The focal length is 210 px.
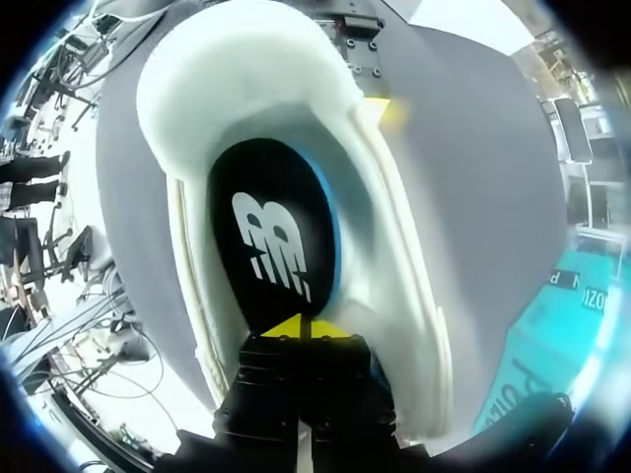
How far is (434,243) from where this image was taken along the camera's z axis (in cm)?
13.5

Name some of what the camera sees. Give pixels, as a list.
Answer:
- insole (271,236)

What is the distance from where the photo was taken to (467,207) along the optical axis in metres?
0.130

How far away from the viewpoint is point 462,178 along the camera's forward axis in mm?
125

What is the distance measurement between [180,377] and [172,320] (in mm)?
77

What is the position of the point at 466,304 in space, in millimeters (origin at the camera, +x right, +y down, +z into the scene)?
(150, 62, 149)

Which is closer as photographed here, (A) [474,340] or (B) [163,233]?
(B) [163,233]

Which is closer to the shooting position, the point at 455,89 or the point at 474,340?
the point at 455,89

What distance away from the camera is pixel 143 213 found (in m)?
0.131

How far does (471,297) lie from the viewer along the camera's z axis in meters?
0.147

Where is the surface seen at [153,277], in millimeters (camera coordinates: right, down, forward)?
(-131, 33, 138)

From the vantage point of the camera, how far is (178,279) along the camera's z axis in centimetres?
13.8

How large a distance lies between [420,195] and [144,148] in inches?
8.82

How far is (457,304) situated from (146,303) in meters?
0.285

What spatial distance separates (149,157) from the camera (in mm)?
126

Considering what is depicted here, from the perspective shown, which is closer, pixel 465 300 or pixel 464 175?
pixel 464 175

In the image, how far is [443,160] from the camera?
12.3cm

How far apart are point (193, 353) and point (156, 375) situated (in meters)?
0.092
